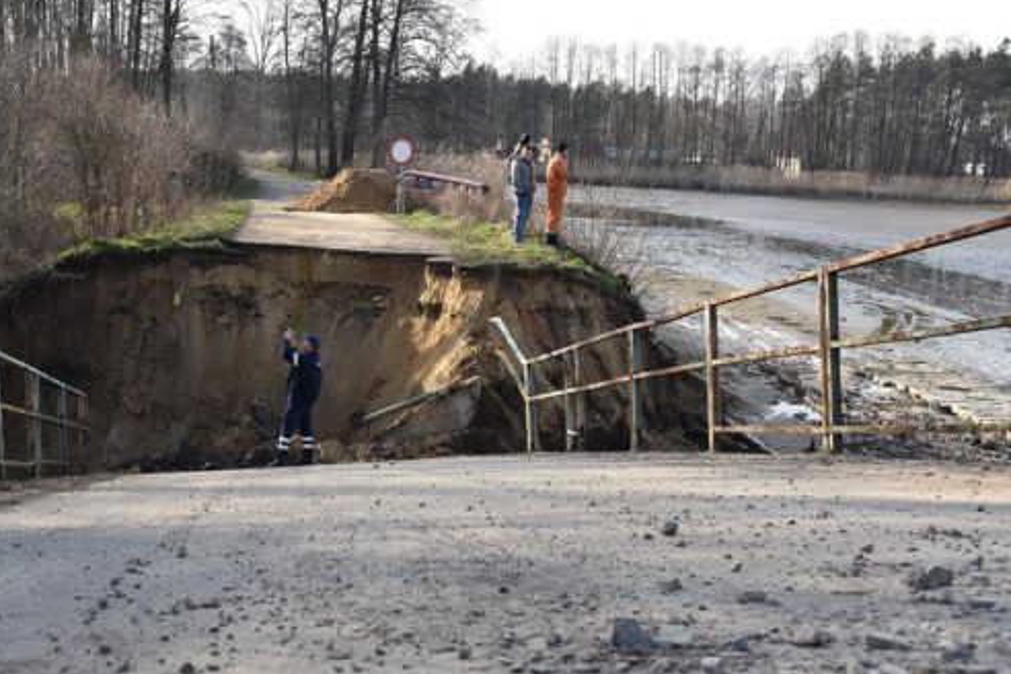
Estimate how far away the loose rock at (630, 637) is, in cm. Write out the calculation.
Endpoints: (610, 643), (656, 643)
Actual size ~ 13.5 cm
Apparent size = 656 - 610 = 46 px
Focal length ~ 1140 px
Distance from the camera = focal length * actual size / apparent size = 1140 * 13.5 / 46 = 334.6 cm
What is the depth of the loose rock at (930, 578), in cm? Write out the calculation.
Endpoints: (906, 583), (954, 574)
Actual size ~ 16.5 cm
Apparent size = sqrt((954 - 906)**2 + (583 - 574)**2) = 49 px
Distance from the camera = focal length * actual size / apparent size = 1140 * 16.5 / 49 = 383.9 cm
